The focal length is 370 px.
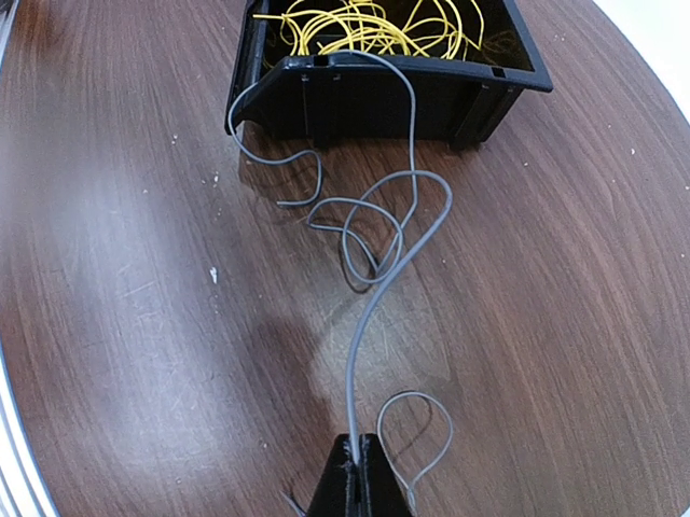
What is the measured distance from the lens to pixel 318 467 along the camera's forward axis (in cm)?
17.9

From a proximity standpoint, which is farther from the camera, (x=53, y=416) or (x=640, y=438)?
(x=640, y=438)

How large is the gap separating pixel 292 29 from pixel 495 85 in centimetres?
13.4

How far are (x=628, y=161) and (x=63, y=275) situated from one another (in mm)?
452

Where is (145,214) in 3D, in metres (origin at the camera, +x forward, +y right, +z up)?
(0.206, -0.130, 0.026)

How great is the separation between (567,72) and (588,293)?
0.210 metres

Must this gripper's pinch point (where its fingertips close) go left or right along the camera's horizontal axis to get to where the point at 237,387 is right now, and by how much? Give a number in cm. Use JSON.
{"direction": "left", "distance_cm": 6.4}

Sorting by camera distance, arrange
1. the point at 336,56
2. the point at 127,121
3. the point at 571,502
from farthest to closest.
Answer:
the point at 127,121, the point at 571,502, the point at 336,56

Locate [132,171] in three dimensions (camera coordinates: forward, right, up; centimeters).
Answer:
(21.3, -14.8, 5.7)

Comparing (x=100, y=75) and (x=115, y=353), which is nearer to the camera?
(x=115, y=353)

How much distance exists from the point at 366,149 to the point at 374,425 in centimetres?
16.8

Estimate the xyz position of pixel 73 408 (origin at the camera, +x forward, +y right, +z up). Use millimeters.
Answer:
(171, -174, -96)

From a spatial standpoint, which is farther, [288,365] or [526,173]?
[526,173]

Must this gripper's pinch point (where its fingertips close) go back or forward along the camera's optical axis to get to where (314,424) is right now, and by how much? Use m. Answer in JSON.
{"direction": "forward", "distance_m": 0.093}

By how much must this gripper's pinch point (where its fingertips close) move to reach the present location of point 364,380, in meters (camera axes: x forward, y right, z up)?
(0.101, 0.006, -0.014)

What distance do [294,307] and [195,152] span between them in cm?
12.2

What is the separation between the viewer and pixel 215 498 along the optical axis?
0.168 m

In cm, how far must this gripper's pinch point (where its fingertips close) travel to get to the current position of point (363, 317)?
10.8

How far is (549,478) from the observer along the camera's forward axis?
0.602ft

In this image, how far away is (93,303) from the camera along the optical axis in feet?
0.620

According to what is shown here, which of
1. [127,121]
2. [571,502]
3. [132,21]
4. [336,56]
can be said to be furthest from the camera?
[132,21]

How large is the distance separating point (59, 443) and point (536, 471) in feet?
1.011

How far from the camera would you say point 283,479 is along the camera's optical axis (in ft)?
0.574

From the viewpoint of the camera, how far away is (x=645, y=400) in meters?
0.200

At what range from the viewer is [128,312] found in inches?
7.49

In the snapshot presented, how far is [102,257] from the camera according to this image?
0.197 m

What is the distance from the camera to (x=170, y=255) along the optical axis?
7.93 inches
